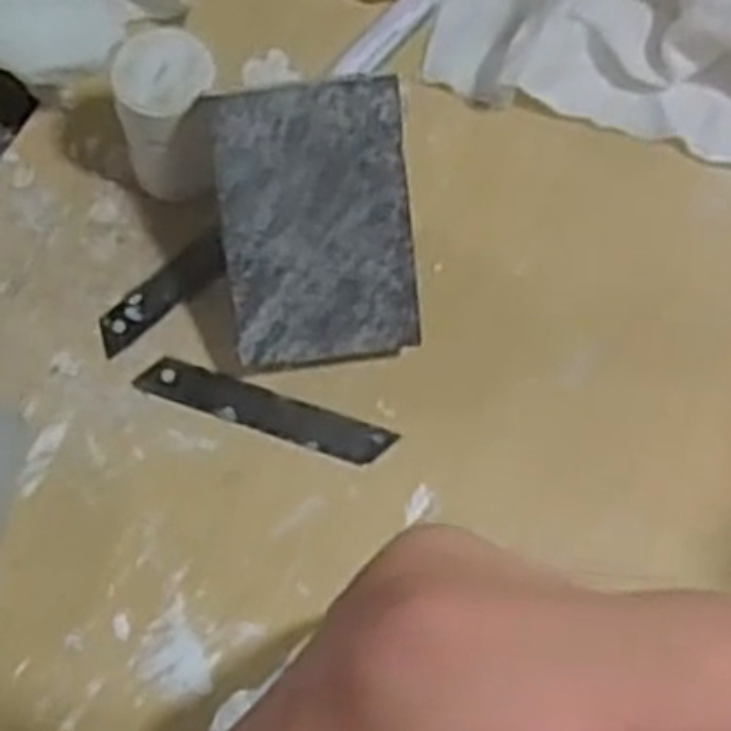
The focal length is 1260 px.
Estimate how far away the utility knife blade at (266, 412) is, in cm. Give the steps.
Endpoints: (144, 370), (386, 453)
Physical span ~ 9.6 cm
Apparent span = sqrt((386 - 144)**2 + (453 - 370)**2) = 256 px
Depth = focal length * physical span / apparent span = 1260 * 9.6 / 256 = 47.2 cm
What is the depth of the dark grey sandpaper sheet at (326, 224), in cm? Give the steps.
Endpoints: (302, 82), (328, 365)
Physical span ~ 10.2 cm
Apparent span = sqrt((328 - 302)**2 + (365 - 82)**2) = 284 px
Depth = focal length * physical span / apparent span = 1260 * 10.2 / 284 = 45.3 cm
